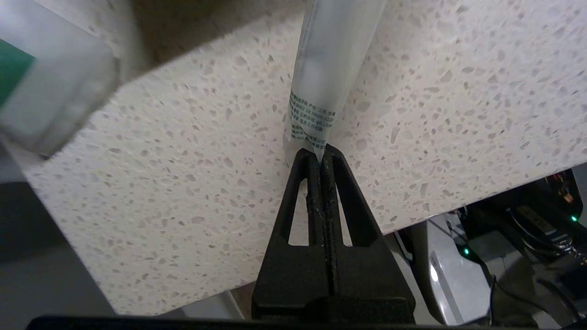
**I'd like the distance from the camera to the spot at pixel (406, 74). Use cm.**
Roughly 13.5 cm.

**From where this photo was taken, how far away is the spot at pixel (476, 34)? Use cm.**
The depth is 12.9 cm.

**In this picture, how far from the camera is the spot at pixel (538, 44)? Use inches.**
Its depth is about 5.0 in.

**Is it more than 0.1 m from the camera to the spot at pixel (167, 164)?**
yes

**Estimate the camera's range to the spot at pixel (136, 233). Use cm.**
I'd estimate 16.4 cm.

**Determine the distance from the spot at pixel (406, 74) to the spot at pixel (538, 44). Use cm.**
Around 5.6 cm.

